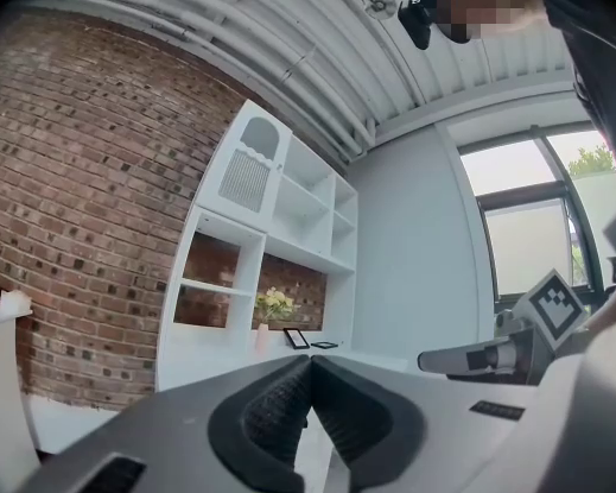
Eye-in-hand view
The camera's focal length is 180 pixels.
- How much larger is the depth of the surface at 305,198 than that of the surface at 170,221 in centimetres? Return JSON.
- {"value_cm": 28.9}
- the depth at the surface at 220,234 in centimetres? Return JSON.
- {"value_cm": 72.4}
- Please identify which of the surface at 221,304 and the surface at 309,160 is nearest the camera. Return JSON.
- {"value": "surface at 221,304"}
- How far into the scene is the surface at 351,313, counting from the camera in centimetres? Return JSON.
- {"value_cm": 105.1}
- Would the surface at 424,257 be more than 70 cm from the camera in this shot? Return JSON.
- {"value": true}
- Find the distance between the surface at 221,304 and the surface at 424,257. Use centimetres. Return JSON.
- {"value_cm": 129.5}
